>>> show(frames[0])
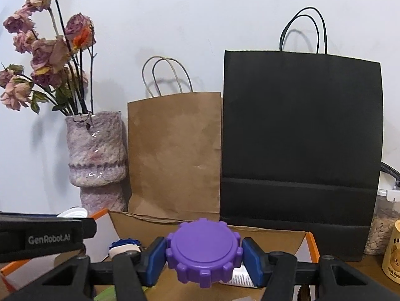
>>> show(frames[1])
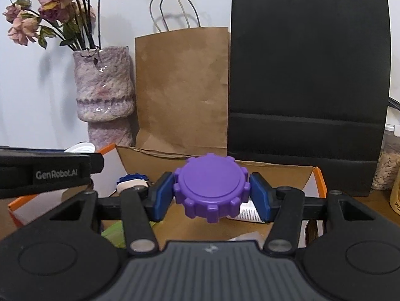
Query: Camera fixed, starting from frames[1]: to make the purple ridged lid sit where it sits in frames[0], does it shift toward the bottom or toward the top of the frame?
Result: toward the bottom
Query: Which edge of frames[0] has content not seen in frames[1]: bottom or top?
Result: top
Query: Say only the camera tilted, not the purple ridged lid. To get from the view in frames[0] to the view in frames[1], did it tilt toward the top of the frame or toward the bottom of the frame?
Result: toward the bottom of the frame
